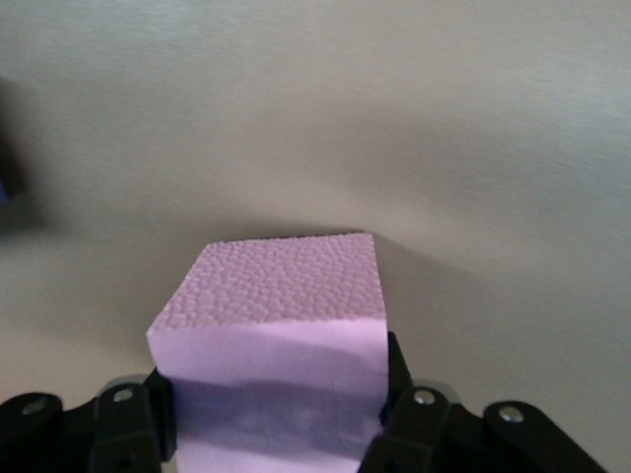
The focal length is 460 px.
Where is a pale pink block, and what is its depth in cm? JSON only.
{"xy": [268, 341], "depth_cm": 11.5}
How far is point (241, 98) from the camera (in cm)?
16.3
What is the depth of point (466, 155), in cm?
16.0
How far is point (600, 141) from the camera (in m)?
0.155
